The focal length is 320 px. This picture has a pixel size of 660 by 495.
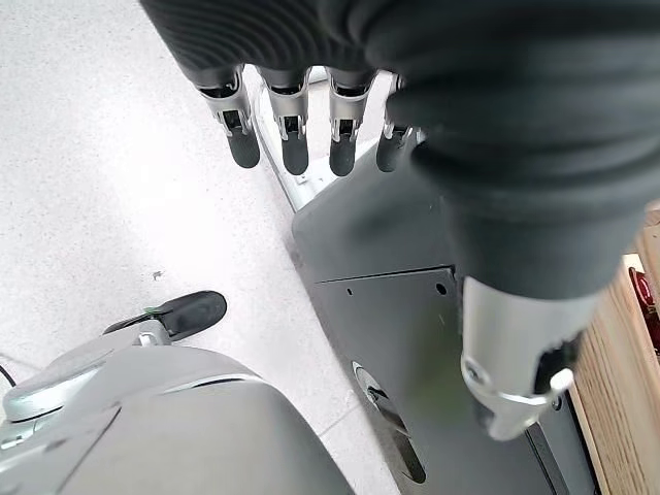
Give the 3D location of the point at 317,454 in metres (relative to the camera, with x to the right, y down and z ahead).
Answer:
(-0.007, 0.064, 0.110)

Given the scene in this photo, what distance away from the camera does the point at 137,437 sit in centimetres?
11.5

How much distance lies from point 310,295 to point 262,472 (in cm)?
52.5

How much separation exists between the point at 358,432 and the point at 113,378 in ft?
1.735

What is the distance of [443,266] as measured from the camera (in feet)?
0.885

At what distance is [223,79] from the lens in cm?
9.9

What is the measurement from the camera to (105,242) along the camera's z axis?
52.2cm

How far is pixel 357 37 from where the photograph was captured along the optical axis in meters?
0.059

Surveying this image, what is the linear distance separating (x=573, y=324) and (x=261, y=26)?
0.091 m

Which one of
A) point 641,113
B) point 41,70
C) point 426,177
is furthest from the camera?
point 41,70

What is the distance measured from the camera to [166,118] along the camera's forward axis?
0.565 m

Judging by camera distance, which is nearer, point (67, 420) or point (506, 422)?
point (506, 422)

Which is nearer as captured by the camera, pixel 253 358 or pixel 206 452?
pixel 206 452

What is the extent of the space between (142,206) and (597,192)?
0.619m

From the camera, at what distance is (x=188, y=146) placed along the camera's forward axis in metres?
0.573

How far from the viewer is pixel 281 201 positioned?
62.0 centimetres

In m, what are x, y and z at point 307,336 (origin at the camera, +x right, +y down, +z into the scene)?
(-0.056, 0.133, 0.606)

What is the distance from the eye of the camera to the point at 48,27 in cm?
51.3

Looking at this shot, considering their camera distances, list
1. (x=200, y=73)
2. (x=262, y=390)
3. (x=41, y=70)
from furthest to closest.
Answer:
1. (x=41, y=70)
2. (x=262, y=390)
3. (x=200, y=73)

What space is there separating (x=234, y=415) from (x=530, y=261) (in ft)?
0.353

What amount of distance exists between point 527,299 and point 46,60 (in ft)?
2.464

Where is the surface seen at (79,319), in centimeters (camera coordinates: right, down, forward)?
(-39.7, 8.2, 49.9)
